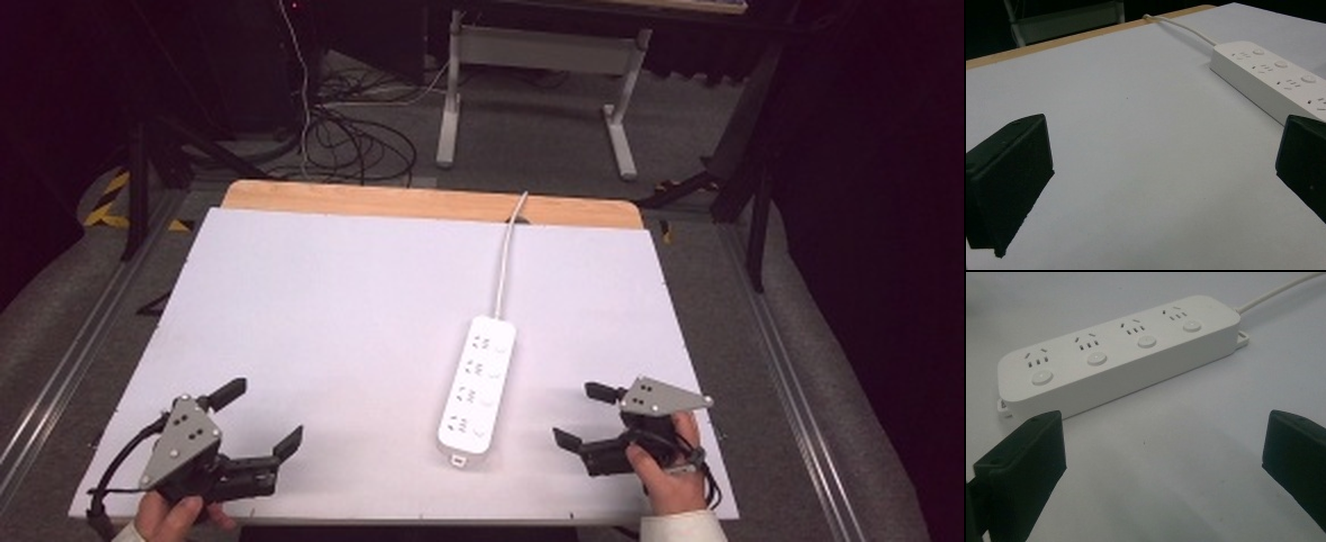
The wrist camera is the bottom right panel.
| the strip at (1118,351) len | 7.6 inches |
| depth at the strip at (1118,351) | 7.6 inches |
